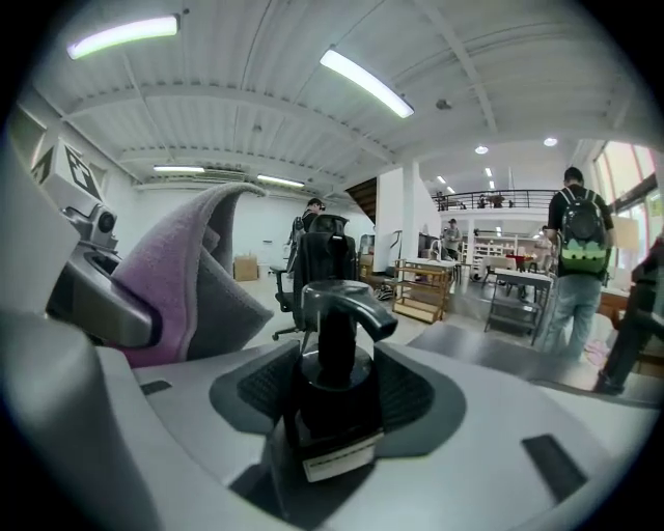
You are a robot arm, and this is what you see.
[request] Range to pixel (429, 300)?
a: 2.29 meters b: 7.93 meters c: 4.26 meters
[reply] a
[request] Work out how far pixel (389, 304) is from the camera's viewpoint.
a: 2.51 meters b: 0.58 meters c: 0.28 meters d: 1.20 meters
[reply] a
[request] How far from pixel (429, 300) is pixel (468, 361)?
a: 1.16 meters b: 2.51 meters
[reply] b
[request] Depth reading at pixel (264, 144)?
a: 3.91 meters b: 2.43 meters c: 0.93 meters d: 1.50 meters
[reply] b
[request] What depth does the camera see pixel (284, 193) at?
a: 1.01 meters b: 4.32 meters c: 1.64 meters d: 2.66 meters
[reply] b
[request] What's the distance to pixel (380, 231) from the camera position?
a: 3.39 meters b: 7.35 meters
[reply] a
[request] How far are pixel (389, 304) and pixel (338, 148) from each other?
a: 2.01 meters b: 1.30 meters c: 3.09 meters d: 4.77 meters
[reply] c
